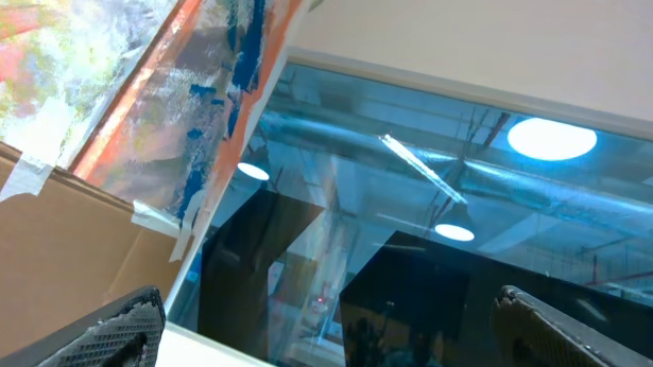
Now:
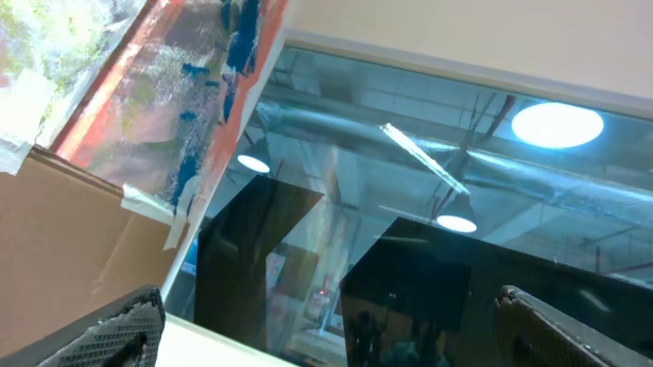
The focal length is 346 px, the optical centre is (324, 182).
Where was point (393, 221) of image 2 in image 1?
[393, 232]
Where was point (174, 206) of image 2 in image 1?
[180, 219]
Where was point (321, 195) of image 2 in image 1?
[321, 208]
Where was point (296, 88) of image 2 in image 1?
[297, 98]
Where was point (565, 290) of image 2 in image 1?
[561, 298]
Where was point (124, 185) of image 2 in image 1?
[134, 201]
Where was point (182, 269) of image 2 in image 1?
[186, 279]
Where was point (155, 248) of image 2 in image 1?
[161, 260]
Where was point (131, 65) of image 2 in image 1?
[143, 88]
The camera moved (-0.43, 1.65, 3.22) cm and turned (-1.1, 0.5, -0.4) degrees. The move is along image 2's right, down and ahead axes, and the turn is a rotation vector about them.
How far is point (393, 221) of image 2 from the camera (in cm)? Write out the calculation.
In image 1: (393, 232)
Lens distortion: small
Without the rotation = (393, 232) rotated by (1.1, -0.5, 0.4) degrees = (389, 226)
Shift in y = 226 - 221 = 5 px, too small to triangulate
Depth by eye: about 91.8 cm
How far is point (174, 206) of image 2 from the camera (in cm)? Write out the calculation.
In image 1: (180, 219)
Lens distortion: small
Without the rotation = (180, 219) rotated by (1.1, -0.5, 0.4) degrees = (176, 211)
Shift in y = 211 - 206 = 5 px, too small to triangulate
Depth by eye: about 82.9 cm
